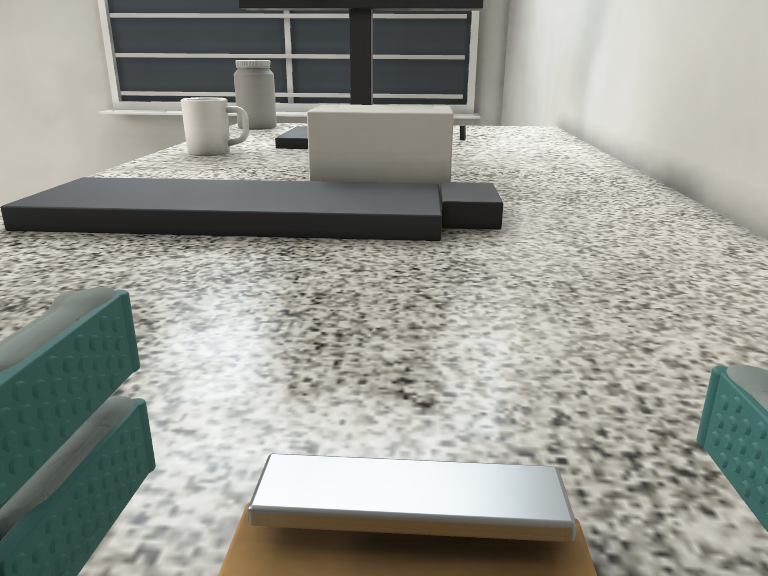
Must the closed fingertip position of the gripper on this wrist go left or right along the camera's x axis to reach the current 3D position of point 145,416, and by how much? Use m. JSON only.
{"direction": "left", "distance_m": 0.060}

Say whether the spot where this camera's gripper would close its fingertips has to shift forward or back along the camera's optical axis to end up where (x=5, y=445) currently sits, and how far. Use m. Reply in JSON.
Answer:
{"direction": "back", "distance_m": 0.040}

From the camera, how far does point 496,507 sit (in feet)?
0.633

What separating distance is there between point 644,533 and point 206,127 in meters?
0.945

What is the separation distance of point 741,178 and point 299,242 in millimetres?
458

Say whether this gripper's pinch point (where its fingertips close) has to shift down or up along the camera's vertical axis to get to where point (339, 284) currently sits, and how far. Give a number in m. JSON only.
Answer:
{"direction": "up", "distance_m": 0.025}

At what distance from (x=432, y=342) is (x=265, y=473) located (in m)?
0.173

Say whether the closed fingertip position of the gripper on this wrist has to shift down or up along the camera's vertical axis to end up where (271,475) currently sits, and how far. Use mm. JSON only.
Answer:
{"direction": "down", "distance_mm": 42}

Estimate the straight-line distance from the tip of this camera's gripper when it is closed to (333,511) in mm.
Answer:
81

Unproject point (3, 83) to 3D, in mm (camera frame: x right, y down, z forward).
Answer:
(-1674, -899, 2664)

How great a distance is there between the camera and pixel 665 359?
344 mm

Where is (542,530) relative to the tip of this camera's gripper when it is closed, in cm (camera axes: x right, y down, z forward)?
(4.2, 5.3, 5.7)

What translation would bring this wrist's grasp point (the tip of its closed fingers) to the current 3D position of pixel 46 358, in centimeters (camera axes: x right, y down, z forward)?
(-6.3, -1.1, -3.1)

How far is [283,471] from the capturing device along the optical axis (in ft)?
0.686

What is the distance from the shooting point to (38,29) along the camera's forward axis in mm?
2574

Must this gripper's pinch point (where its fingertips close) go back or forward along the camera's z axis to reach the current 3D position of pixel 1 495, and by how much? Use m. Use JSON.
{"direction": "back", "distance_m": 0.041}

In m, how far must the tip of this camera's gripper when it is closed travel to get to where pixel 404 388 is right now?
0.184

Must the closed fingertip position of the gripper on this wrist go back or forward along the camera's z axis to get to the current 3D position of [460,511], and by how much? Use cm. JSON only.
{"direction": "forward", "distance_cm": 6.0}

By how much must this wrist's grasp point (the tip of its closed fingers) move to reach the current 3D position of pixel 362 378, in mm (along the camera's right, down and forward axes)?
(-18, 26, 191)

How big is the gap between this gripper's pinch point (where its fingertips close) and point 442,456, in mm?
139
